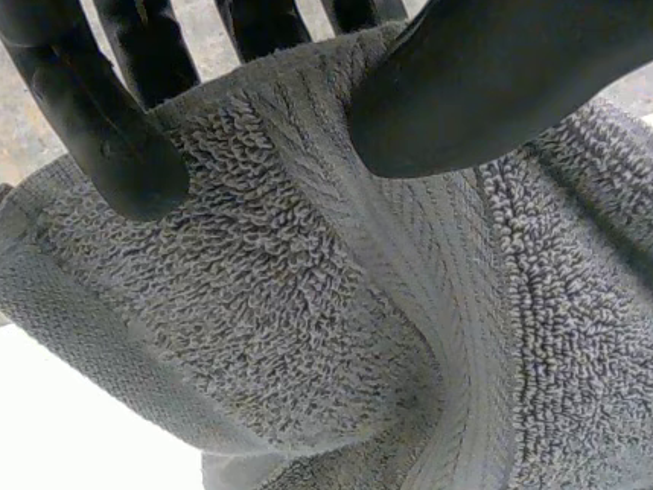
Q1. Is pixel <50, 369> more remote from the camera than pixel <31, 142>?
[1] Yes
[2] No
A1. [2]

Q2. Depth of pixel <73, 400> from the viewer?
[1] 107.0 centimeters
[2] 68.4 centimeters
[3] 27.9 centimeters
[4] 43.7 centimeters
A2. [4]

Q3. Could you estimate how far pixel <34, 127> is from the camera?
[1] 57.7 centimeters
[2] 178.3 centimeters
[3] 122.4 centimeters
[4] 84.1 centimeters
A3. [1]

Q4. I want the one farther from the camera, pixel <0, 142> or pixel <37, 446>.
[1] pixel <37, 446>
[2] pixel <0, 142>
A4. [2]

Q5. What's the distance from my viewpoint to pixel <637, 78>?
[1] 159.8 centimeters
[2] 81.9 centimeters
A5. [2]

